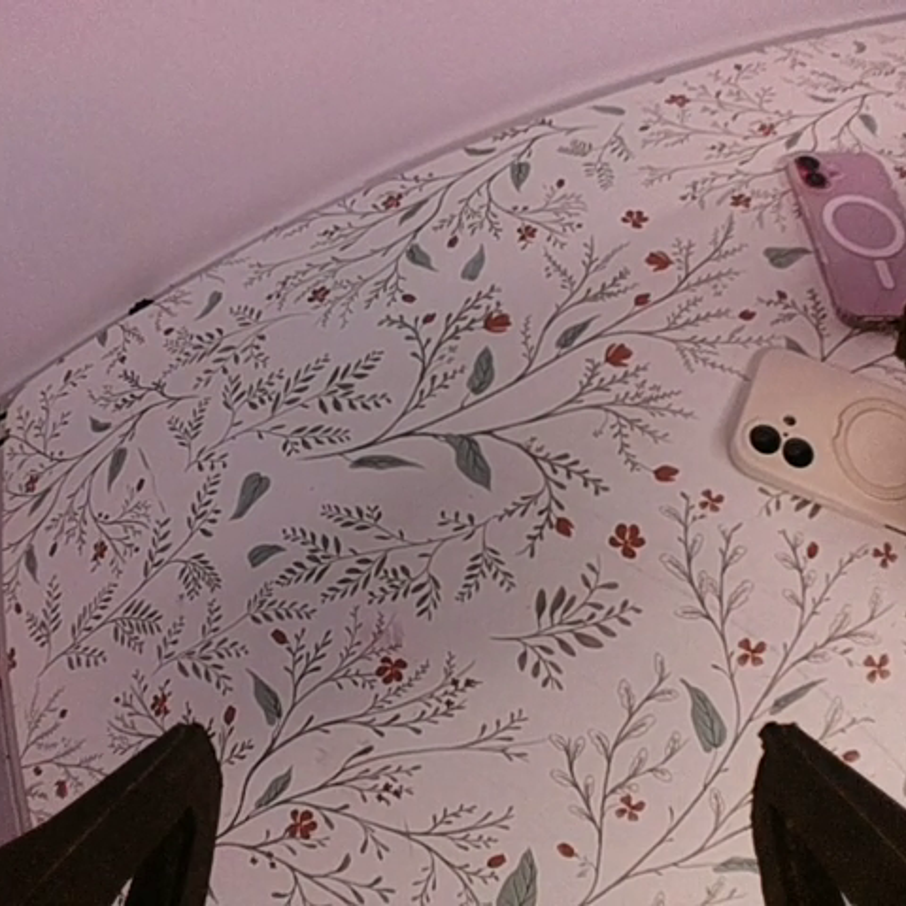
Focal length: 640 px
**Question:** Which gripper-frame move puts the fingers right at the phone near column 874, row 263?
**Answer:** 23.5 cm to the right, 4.5 cm up, 28.1 cm forward

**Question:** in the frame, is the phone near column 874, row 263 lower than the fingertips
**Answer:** no

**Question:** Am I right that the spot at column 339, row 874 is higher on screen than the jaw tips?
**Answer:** no

